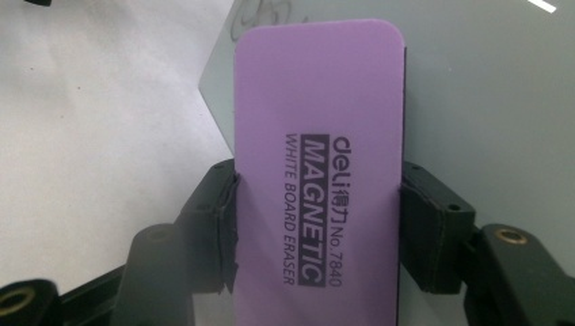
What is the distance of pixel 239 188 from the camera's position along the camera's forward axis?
8.3 cm

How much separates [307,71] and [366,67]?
0.015m

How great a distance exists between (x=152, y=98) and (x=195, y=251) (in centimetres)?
15.3

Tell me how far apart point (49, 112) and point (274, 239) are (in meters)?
0.169

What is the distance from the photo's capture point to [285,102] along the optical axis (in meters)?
0.080

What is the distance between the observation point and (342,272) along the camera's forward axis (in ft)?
0.254

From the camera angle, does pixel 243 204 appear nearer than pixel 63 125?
Yes

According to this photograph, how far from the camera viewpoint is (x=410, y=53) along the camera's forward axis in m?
0.100

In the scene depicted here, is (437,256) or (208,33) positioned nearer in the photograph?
(437,256)

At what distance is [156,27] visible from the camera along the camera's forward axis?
0.784ft

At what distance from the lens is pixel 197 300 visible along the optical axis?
126 millimetres

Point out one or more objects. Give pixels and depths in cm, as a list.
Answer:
- purple eraser (319, 169): 7.8 cm

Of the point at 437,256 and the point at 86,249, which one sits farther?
the point at 86,249

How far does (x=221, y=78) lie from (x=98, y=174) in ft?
0.288

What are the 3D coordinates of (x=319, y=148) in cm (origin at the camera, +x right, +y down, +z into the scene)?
(0.9, -0.4, 7.8)

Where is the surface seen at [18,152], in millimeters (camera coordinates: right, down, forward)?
(-138, -5, 151)

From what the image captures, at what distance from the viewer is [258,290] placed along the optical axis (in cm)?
8.2

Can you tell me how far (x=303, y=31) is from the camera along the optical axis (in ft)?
0.261
